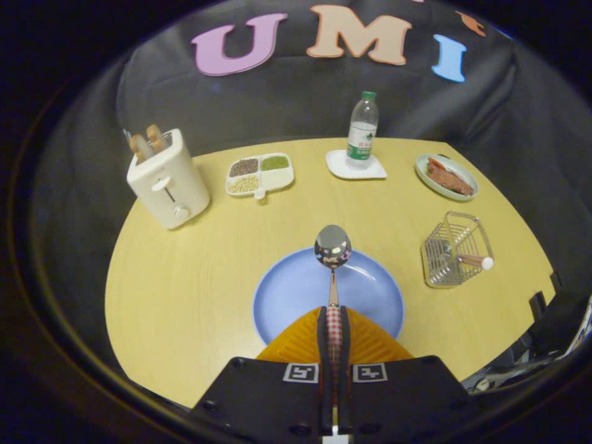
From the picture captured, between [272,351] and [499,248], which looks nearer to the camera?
[272,351]

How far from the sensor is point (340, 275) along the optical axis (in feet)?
0.926

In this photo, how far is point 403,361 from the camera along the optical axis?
55 mm

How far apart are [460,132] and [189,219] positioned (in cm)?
107.6

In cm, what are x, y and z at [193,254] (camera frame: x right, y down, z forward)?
(-19.4, 6.5, 33.8)

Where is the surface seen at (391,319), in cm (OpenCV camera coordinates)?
(12.3, 15.2, 21.9)

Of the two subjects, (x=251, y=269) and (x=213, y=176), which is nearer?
(x=251, y=269)

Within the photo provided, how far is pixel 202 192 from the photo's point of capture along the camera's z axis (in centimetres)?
38.1

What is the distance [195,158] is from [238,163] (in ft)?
0.751

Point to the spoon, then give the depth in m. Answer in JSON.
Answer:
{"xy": [332, 245], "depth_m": 0.190}

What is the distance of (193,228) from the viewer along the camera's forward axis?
0.381m

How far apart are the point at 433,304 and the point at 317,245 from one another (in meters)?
0.225

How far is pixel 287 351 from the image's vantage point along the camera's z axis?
0.081 meters

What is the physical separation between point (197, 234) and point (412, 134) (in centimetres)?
84.2

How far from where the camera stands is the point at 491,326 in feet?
0.553

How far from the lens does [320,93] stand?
1.779ft

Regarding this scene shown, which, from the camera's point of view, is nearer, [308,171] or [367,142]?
[367,142]

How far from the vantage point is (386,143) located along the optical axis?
0.606 metres
